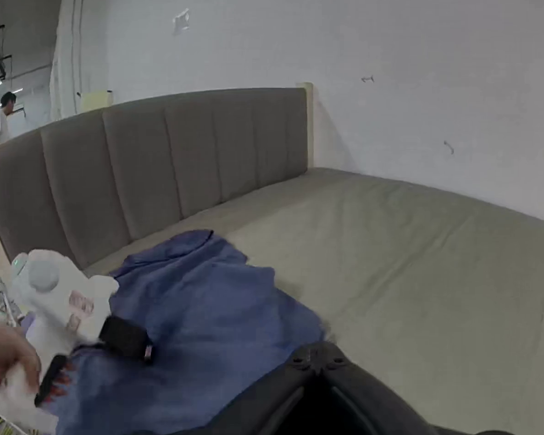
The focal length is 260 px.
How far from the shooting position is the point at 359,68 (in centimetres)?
87.1

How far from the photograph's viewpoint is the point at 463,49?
581 mm

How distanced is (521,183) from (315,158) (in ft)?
2.827

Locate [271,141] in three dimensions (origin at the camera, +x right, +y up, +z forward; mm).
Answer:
(-7, 278, 932)

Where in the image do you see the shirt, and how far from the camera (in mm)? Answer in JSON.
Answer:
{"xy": [219, 314], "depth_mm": 365}

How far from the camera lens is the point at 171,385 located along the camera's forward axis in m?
0.269

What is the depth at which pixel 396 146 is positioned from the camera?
0.885m

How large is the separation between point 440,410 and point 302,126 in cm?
104.5

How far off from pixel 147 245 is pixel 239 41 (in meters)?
1.192

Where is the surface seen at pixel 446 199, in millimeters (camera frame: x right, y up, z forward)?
(567, 71, 722)

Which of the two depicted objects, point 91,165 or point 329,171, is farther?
point 329,171

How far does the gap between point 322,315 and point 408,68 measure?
88.0 cm

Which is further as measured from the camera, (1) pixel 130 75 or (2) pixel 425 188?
(1) pixel 130 75

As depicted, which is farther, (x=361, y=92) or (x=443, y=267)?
(x=361, y=92)

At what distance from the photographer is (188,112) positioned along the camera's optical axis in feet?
2.219

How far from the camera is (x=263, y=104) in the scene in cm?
86.7

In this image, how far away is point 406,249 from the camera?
48.8cm

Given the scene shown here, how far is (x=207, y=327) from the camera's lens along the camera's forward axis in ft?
1.141
